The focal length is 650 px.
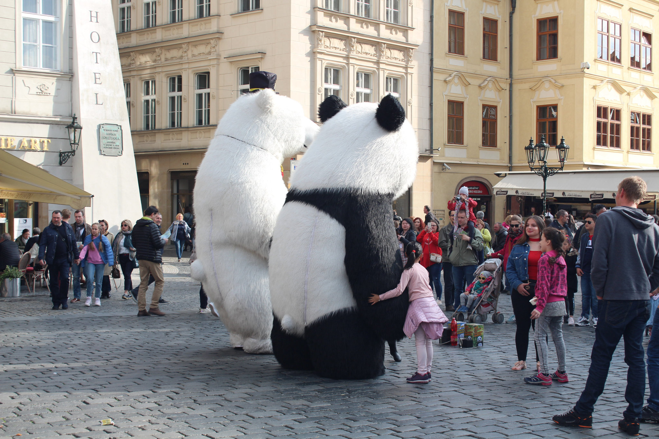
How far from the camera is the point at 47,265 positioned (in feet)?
37.3

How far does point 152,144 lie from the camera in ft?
86.2

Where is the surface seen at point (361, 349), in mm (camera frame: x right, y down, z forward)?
(276, 1117, 5613)

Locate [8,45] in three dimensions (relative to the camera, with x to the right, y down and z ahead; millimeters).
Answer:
(-7610, -4127, 15445)

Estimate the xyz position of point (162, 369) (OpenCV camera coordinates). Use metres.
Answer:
(-1.61, 1.44, 6.28)

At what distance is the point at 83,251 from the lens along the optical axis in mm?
11633

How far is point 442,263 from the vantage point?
11039mm

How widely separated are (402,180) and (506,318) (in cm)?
522

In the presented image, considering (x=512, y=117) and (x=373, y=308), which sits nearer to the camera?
(x=373, y=308)

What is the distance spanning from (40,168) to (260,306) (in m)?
9.63

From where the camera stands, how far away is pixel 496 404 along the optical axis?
517 centimetres

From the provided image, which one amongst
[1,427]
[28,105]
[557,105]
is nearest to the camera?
[1,427]

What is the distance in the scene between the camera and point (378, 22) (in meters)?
24.5

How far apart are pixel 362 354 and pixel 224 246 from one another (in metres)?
1.91

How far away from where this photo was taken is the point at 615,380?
5988 mm

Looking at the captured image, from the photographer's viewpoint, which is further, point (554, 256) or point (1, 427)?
point (554, 256)

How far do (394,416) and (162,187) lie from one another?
2267 cm

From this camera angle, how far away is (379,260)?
5.46m

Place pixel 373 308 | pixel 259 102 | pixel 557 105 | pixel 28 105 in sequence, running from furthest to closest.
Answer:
pixel 557 105
pixel 28 105
pixel 259 102
pixel 373 308

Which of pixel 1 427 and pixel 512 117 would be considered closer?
pixel 1 427

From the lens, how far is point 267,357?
680 cm

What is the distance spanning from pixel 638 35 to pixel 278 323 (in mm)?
30429

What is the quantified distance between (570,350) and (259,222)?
3.88 metres
